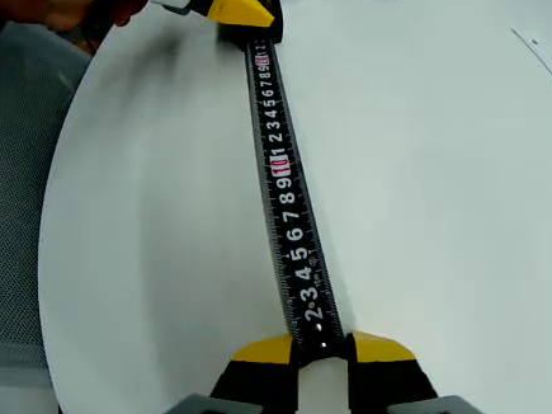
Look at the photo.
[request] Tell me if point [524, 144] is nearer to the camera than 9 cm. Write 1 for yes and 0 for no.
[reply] 0
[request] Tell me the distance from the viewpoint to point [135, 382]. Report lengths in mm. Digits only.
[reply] 133
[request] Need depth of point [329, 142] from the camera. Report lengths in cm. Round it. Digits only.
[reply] 16
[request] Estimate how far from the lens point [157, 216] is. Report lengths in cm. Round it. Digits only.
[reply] 17
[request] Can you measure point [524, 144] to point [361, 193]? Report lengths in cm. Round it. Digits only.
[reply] 15
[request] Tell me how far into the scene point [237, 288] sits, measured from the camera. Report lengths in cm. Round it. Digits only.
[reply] 14
